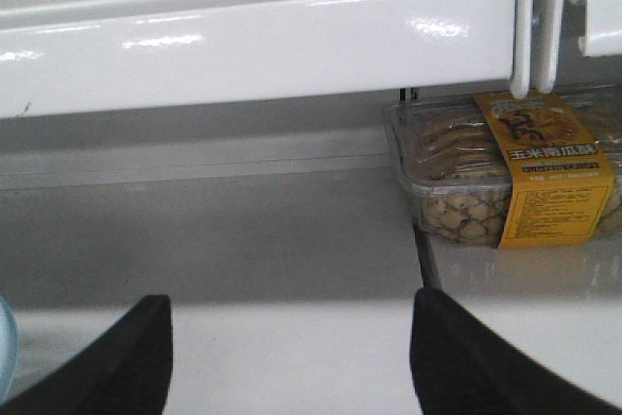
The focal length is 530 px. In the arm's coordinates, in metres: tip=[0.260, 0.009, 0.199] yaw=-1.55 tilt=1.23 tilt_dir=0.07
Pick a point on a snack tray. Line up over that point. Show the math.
Snack tray: pixel (502, 171)
Spot straight below the gripper: below the image
Offset right in the image: about 0.147 m
Offset up in the image: about 0.259 m
Image right, in the arm's axes = (cos(yaw), sin(yaw)) = (cos(-1.55), sin(-1.55)) = (0.021, -1.000)
Image up, in the arm's axes = (-sin(yaw), cos(yaw)) = (1.000, 0.021)
Move = offset right * image right + offset up * image up = 0.147 * (0.021, -1.000) + 0.259 * (1.000, 0.021) = (0.262, -0.142) m
Goal = tip + move = (0.260, 0.009) + (0.262, -0.142) = (0.522, -0.133) m
Distance to move = sqrt(0.262^2 + (-0.142)^2) = 0.298 m
Lined up before the move (within 0.02 m)? 0.298 >= 0.02, so no
